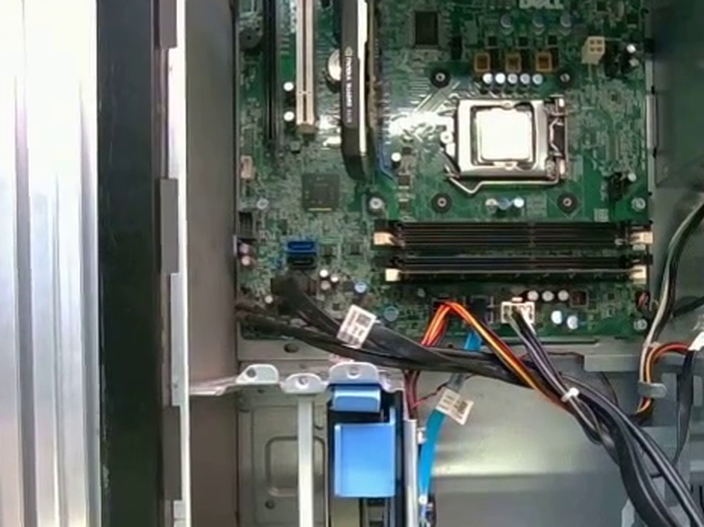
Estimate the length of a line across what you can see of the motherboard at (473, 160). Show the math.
Real size ≈ 24.3 cm
Opposite edges: (239, 160), (647, 160)
Size in pixels = 647 - 239 = 408 px
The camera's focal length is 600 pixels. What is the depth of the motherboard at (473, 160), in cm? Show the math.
Depth = focal length * real size / size in pixels = 600 * 24.3 / 408 = 35.7 cm
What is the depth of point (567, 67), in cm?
35.7
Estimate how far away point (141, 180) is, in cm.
19.2
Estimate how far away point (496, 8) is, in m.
0.35
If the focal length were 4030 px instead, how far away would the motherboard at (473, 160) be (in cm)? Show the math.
Depth = focal length * real size / size in pixels = 4030 * 24.3 / 408 = 240.0 cm
